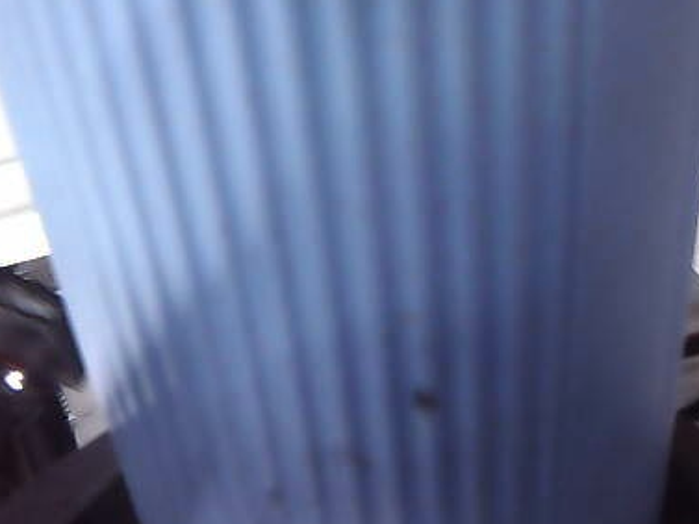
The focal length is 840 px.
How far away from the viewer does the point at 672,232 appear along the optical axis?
0.074m

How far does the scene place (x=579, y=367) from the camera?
7.5 cm

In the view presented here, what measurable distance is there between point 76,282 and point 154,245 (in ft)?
0.044

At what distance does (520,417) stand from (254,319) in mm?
25

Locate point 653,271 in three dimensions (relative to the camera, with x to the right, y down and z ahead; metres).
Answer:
(0.027, 0.001, 0.075)

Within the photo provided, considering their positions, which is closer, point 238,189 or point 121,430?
point 238,189

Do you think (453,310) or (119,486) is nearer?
(453,310)

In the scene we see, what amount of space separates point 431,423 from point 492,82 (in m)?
0.031

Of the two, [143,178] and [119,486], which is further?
[119,486]

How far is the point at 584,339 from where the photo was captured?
0.073 metres

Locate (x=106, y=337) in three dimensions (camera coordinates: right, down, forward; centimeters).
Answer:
(-2.3, 0.7, 8.1)

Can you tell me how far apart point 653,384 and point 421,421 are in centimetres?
2.5

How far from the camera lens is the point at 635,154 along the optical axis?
67 mm

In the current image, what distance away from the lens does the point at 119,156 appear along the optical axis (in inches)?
2.66

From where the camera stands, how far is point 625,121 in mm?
65

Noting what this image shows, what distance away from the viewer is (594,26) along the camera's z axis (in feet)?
0.198

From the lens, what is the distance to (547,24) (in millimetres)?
59

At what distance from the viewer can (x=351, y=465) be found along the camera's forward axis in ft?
0.251

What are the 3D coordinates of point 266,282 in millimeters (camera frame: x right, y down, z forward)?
(-7, 2, 69)
